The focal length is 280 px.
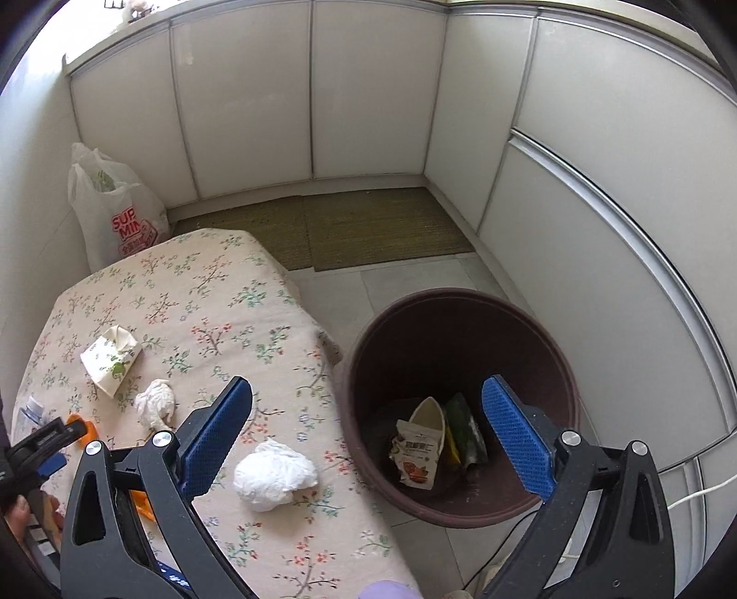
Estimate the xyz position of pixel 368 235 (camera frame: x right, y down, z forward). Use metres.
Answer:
(-0.003, -0.198, 0.844)

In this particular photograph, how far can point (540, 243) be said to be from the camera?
51.5 centimetres

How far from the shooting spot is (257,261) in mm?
389

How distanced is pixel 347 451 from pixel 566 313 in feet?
1.603

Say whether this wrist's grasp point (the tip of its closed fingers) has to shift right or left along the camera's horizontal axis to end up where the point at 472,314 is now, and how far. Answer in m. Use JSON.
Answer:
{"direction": "right", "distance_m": 0.127}

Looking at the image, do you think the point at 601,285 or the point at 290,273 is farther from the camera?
the point at 290,273

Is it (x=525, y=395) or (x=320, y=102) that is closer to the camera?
(x=525, y=395)

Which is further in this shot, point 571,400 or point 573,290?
point 573,290

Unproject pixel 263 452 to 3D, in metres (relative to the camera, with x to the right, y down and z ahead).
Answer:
(-0.095, 0.136, 0.215)

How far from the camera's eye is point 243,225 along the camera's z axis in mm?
849

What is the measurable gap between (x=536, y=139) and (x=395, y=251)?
19.31 inches

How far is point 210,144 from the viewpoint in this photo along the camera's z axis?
67.5 centimetres

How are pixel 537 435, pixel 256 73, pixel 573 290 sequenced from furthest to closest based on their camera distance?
pixel 256 73
pixel 573 290
pixel 537 435

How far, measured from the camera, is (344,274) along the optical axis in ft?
2.414

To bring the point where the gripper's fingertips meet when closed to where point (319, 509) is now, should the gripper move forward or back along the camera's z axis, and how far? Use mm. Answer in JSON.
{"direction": "forward", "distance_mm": 66}

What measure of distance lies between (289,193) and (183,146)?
417 millimetres

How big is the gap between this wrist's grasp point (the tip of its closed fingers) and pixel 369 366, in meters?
0.174

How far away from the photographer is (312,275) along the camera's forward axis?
72.8 centimetres

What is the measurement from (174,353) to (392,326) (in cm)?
26.1

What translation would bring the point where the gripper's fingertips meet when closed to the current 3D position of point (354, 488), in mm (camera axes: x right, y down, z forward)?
(-14, 129, 82)

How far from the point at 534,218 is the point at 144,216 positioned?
1.045 meters

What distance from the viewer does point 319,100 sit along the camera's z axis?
2.234ft

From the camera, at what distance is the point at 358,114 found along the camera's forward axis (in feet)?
2.454

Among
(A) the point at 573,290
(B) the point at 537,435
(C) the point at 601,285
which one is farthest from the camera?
(A) the point at 573,290

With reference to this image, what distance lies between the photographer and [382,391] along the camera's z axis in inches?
15.98

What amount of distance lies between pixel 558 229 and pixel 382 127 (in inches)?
25.04

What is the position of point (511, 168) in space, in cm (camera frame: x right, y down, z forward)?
(32.6, -30.2, 54.0)
